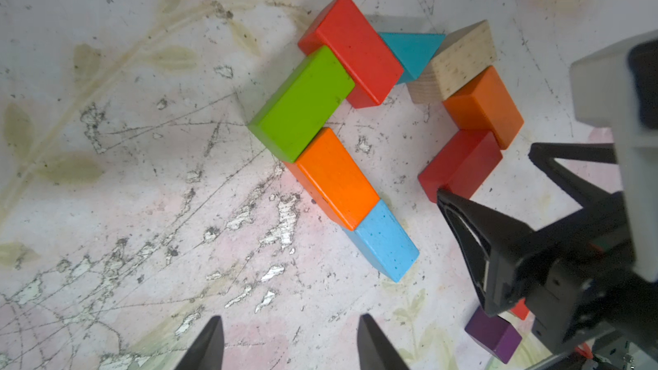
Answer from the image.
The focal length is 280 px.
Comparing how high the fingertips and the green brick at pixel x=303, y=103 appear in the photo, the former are lower.
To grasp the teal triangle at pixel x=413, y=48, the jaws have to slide right.
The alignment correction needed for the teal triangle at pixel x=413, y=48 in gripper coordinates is 0.08 m to the right and 0.08 m up.
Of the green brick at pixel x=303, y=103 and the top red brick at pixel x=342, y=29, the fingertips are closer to the green brick.
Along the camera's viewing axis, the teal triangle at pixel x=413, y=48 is 0.18 m out.
